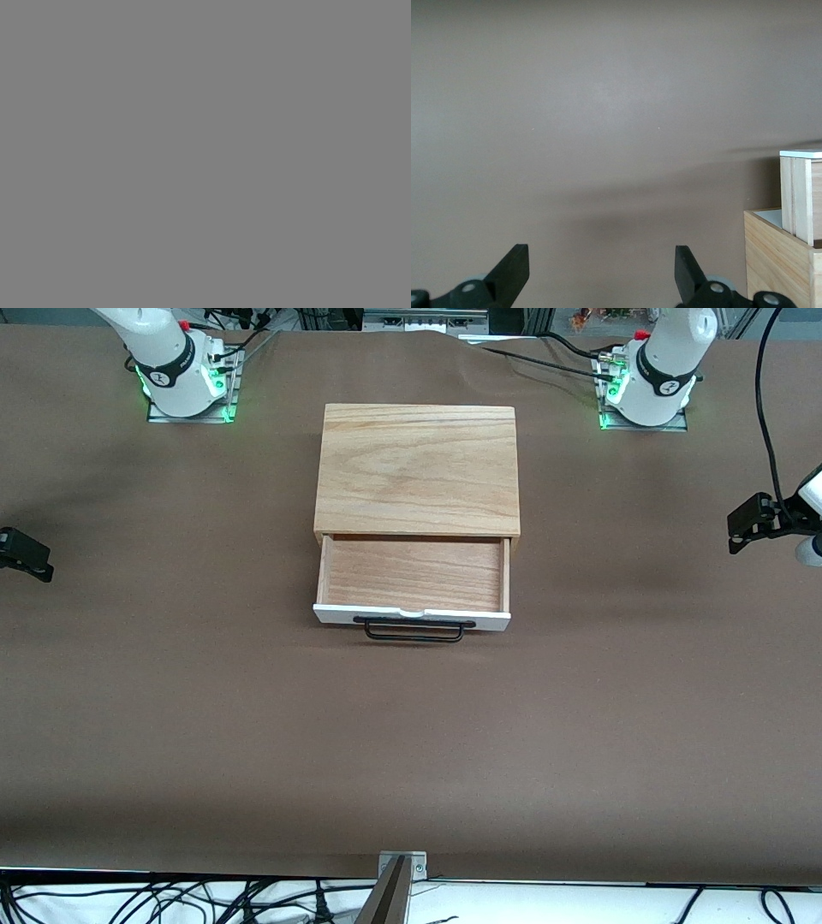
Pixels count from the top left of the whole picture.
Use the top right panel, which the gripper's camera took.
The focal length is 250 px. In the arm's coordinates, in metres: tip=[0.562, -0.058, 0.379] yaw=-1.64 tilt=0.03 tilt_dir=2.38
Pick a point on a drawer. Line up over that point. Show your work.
Drawer: at (796, 192)
Where the gripper would land: (617, 165)
Error right in the picture ≈ 0.298 m
Error up in the picture ≈ -0.031 m
Picture right, in the arm's axes = (cos(yaw), sin(yaw)) = (cos(-1.64), sin(-1.64)) = (-0.069, -0.998)
Picture up, in the arm's axes = (-sin(yaw), cos(yaw)) = (0.998, -0.069)
Move = error right × picture right + error up × picture up = 0.298 × (-0.069, -0.998) + (-0.031) × (0.998, -0.069) = (-0.052, -0.295) m
Goal = tip + move = (0.562, -0.058) + (-0.052, -0.295) = (0.510, -0.353) m
Distance to move = √((-0.052)² + (-0.295)²) = 0.300 m
Lined up before moving (within 0.02 m)? 0.300 ≥ 0.02, so no
